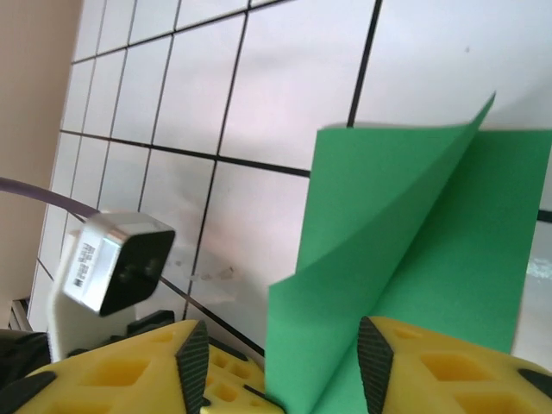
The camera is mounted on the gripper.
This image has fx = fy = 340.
Along the camera's viewing axis, the paper located at (414, 233) is 133mm out.
Pixel (358, 398) appears at a camera distance of 143mm.
Pixel (382, 304) appears at a camera distance of 142mm.
